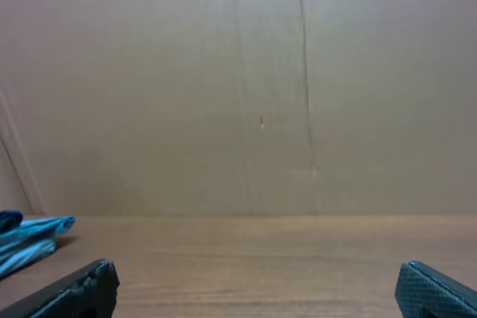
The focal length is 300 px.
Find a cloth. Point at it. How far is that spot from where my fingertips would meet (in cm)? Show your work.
Where the fingertips would meet: pixel (256, 276), depth ≈ 9.5 cm
Cloth: pixel (22, 245), depth ≈ 61.1 cm
Forward = object depth − fingertip depth = 61.1 − 9.5 = 51.6 cm
Right of the fingertips ≈ -47.8 cm
Down from the fingertips ≈ 12.9 cm
Distance = √(forward² + right² + down²) = √(51.6² + (-47.8)² + 12.9²) = 71.5 cm
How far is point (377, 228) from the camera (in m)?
0.570
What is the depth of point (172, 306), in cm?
43.9
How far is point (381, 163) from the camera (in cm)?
59.5
